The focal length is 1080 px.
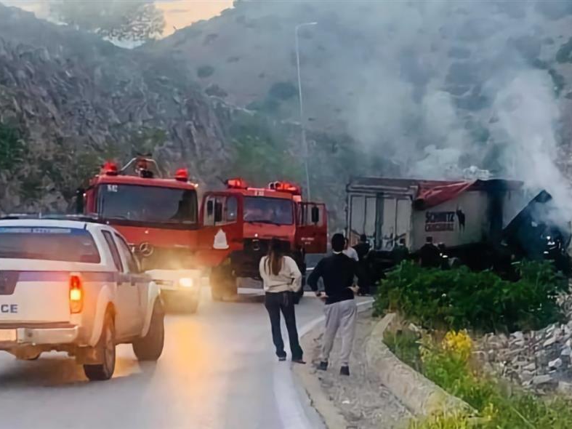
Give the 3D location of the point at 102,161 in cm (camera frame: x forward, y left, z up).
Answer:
(4627, 791, 227)

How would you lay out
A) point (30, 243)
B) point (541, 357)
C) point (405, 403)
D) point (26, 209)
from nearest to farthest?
point (405, 403) → point (30, 243) → point (541, 357) → point (26, 209)

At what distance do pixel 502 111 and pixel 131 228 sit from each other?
135ft

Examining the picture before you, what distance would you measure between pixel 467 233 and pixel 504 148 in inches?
1119

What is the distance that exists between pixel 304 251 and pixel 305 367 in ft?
50.4

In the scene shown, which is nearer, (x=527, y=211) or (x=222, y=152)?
(x=527, y=211)

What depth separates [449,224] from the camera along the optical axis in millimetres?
32329

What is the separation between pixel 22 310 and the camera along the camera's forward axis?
11084 mm

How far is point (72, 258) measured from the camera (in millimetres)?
12524

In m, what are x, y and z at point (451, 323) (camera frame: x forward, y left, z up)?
(18.68, -2.87, -1.89)

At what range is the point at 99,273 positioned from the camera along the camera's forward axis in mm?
11716

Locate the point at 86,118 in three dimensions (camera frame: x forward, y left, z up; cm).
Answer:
(5141, 952, 460)

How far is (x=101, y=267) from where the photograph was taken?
11.9m

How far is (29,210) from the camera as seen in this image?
1638 inches

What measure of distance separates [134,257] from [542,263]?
1228 centimetres

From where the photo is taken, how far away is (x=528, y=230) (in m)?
31.7

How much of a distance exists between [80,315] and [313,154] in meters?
53.6

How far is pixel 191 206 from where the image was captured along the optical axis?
2290 centimetres

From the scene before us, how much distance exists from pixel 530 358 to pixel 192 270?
7330 millimetres

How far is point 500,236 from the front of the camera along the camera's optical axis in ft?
106

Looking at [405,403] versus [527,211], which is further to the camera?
[527,211]

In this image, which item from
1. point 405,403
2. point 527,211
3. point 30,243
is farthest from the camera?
point 527,211

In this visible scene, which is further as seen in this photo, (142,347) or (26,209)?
(26,209)
